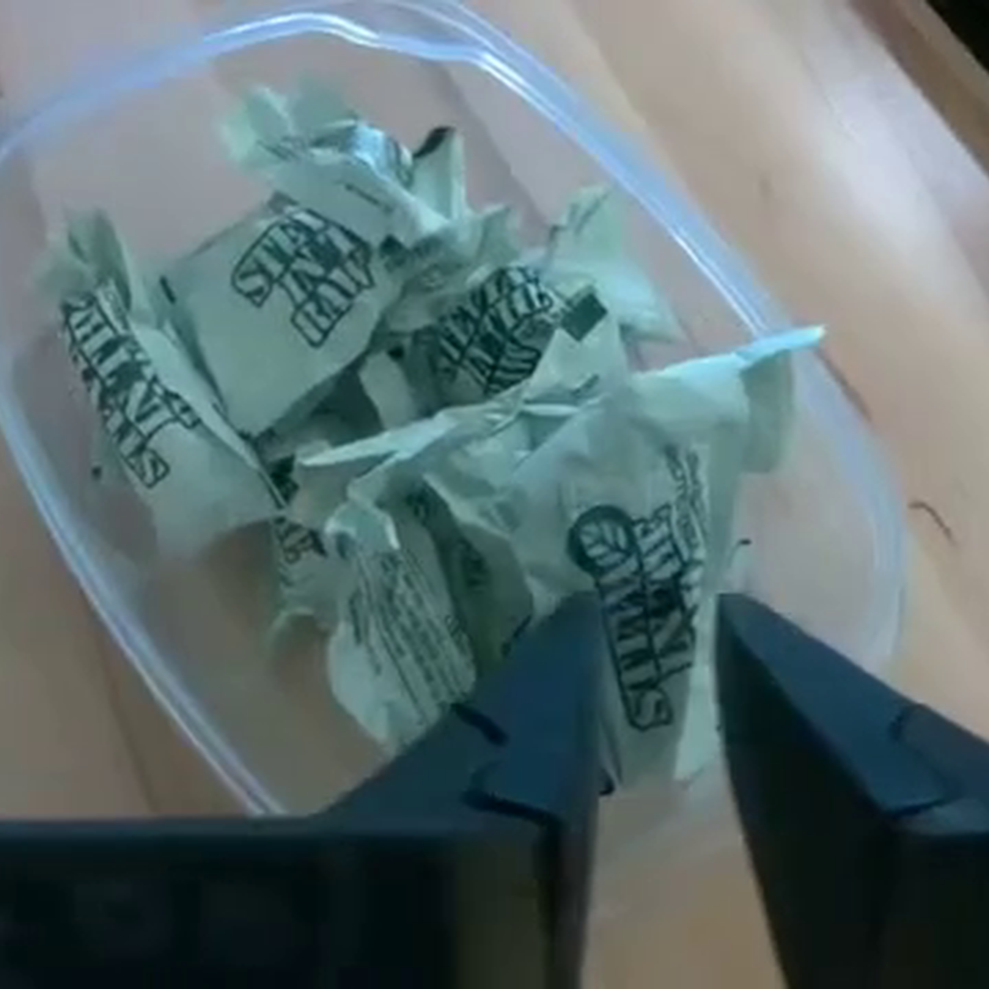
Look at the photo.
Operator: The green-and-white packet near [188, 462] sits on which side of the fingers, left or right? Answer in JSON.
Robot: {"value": "left"}
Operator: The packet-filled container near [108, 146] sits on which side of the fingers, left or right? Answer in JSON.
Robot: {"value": "left"}
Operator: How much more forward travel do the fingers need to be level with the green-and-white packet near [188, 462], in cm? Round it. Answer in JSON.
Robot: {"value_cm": 2}
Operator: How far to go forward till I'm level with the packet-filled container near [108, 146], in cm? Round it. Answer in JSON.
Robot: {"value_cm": 11}
